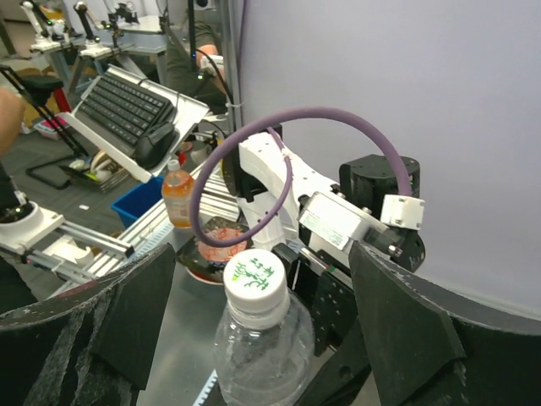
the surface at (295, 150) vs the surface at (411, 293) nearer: The surface at (411, 293).
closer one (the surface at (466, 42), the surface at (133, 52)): The surface at (466, 42).
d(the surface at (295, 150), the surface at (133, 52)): 2615 mm.
